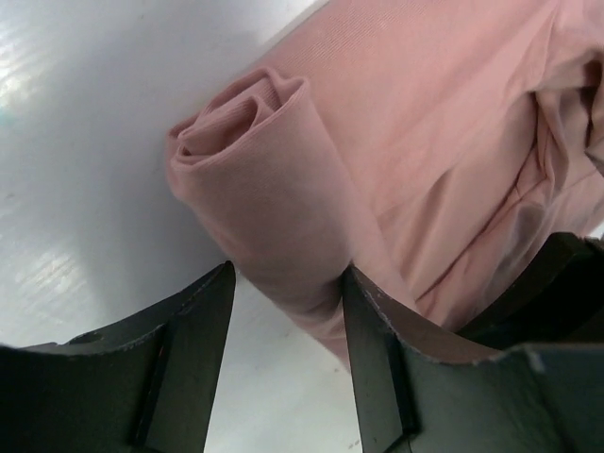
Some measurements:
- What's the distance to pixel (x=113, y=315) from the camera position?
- The camera is 13.6 centimetres from pixel (x=113, y=315).
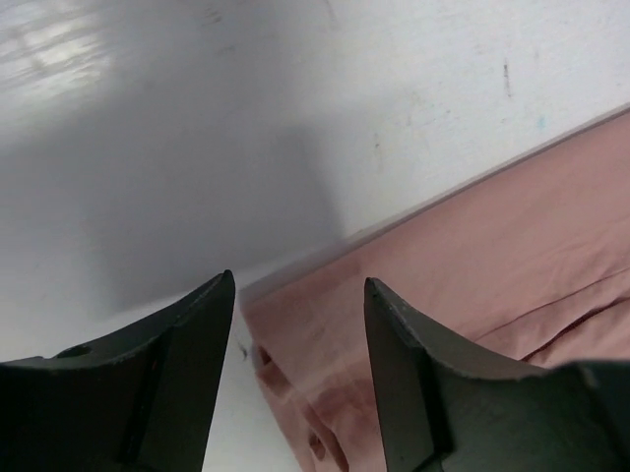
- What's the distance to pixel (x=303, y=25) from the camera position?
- The camera is 12.4 centimetres from pixel (x=303, y=25).
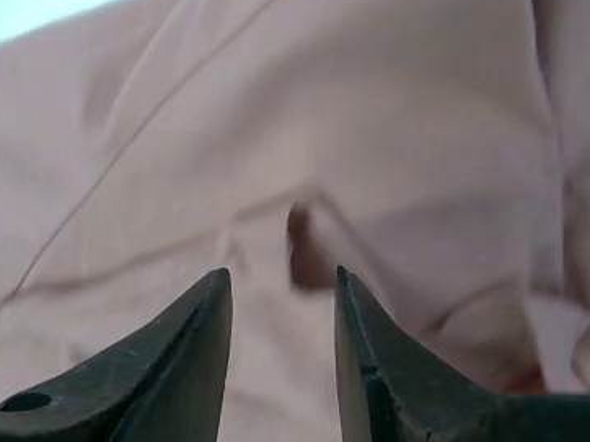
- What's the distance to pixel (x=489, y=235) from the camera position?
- The camera is 20.0 centimetres from pixel (x=489, y=235).
